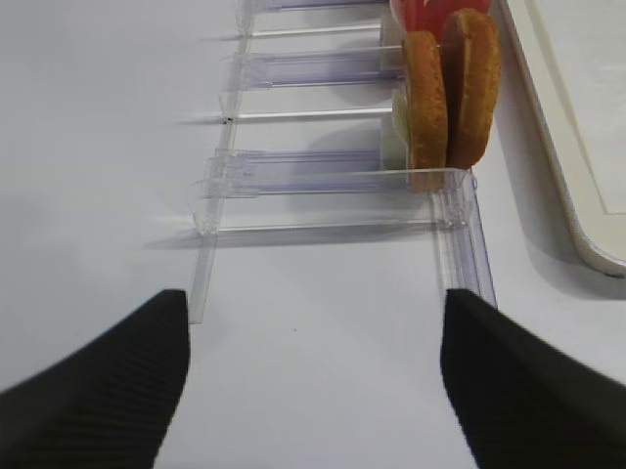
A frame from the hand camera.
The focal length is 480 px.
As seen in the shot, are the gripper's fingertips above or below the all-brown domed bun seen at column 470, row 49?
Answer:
Below.
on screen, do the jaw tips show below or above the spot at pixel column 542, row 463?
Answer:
Above.
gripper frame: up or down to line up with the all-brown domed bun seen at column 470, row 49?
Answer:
Up.
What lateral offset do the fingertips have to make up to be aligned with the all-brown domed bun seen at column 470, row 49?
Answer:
Right: 84 millimetres.
